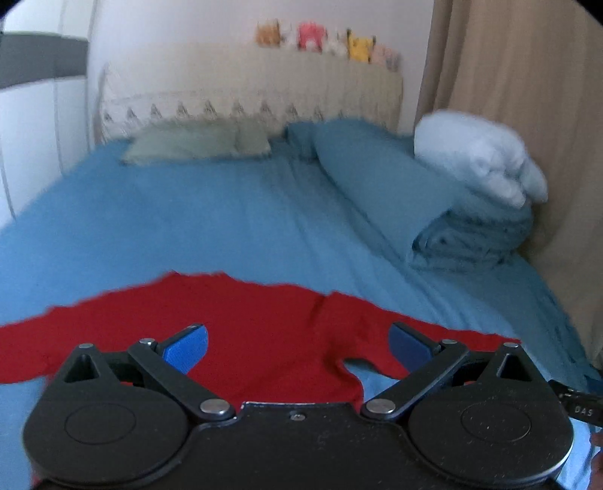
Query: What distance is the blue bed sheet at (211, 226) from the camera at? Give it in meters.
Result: 0.659 meters
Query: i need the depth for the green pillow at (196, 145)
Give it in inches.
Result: 42.9 inches
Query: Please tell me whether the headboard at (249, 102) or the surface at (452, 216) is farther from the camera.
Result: The headboard at (249, 102)
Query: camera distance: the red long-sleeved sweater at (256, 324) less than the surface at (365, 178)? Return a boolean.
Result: True
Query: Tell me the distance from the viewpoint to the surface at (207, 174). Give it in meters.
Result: 0.951 meters
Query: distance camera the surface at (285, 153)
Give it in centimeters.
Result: 125.4 centimeters
